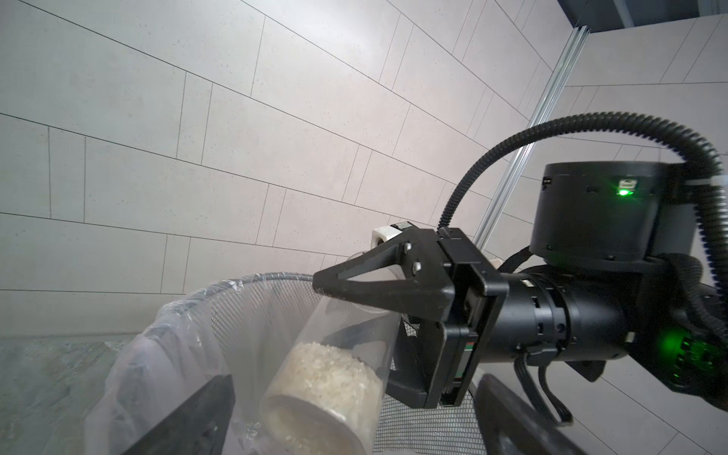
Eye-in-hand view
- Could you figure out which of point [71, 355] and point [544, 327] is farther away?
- point [71, 355]
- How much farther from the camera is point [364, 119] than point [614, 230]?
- 42.1cm
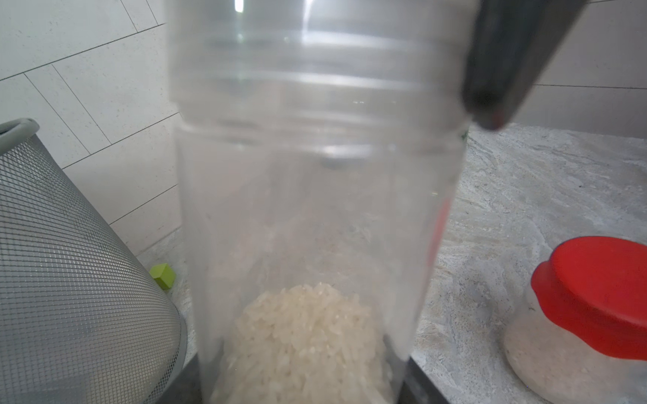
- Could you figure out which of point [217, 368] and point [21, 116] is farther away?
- point [21, 116]
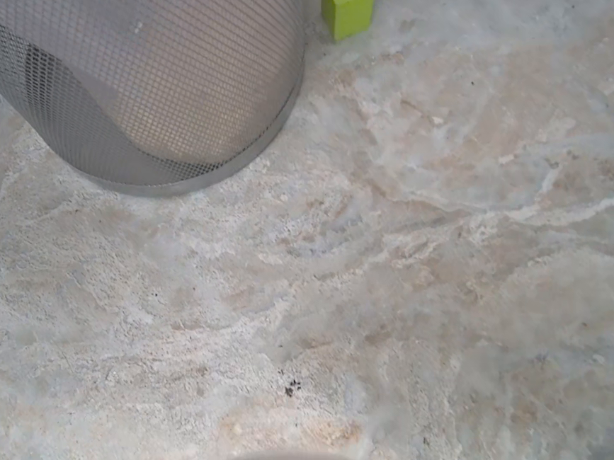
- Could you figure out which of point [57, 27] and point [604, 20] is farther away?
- point [604, 20]
